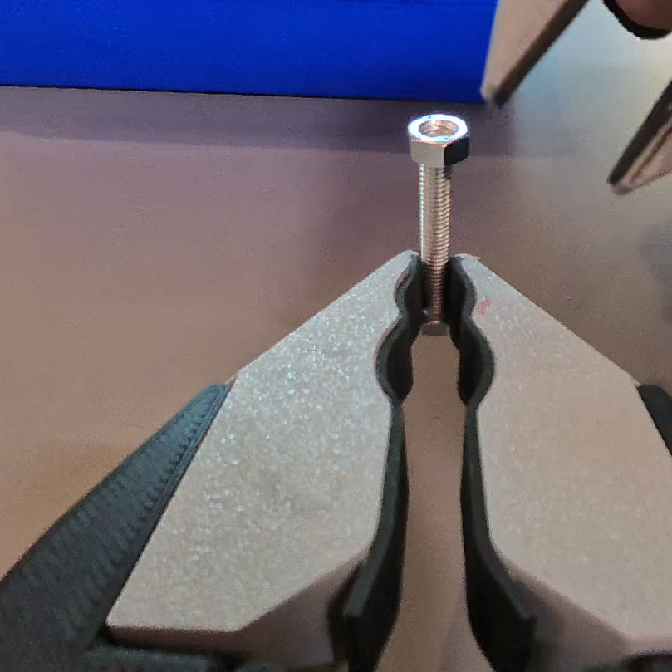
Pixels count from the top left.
Which is more close to camera, point column 641, row 75 or the hex nut located at column 438, row 141? the hex nut located at column 438, row 141
Could you check if point column 475, row 657 is closer to the camera than 100 millimeters? Yes or no? no
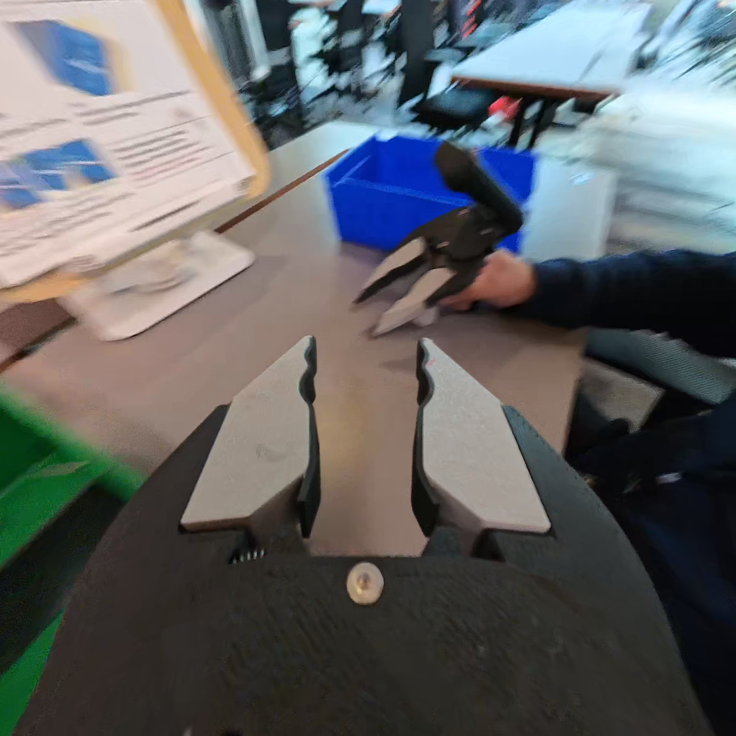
Which is more close to camera, point column 396, row 313 or the blue bin located at column 398, row 199? point column 396, row 313
Could you check if the grey table located at column 279, row 318 is closer to the camera than 800 millimeters? Yes or no? yes
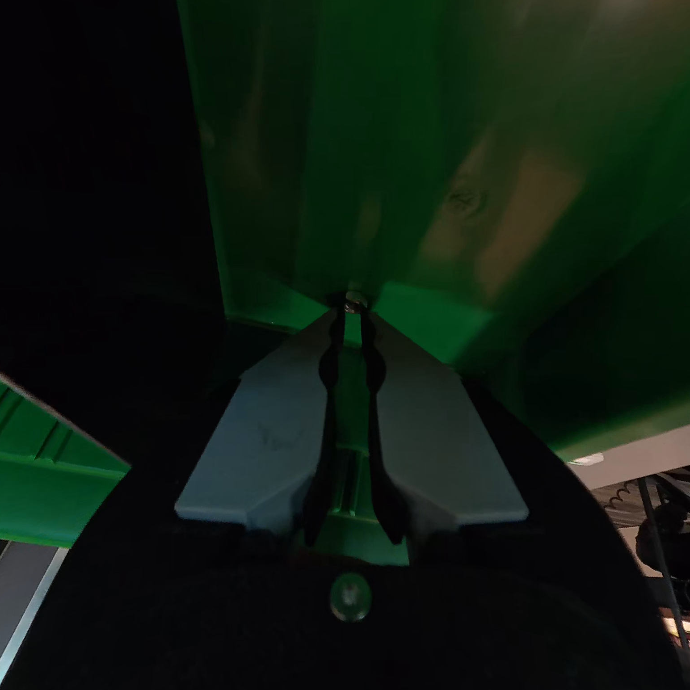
Which is more close to camera, point column 65, row 302 or the green bin located at column 436, row 102? point column 65, row 302
Could you check if point column 590, row 272 is closer to the camera than 210 millimeters? Yes or no? yes
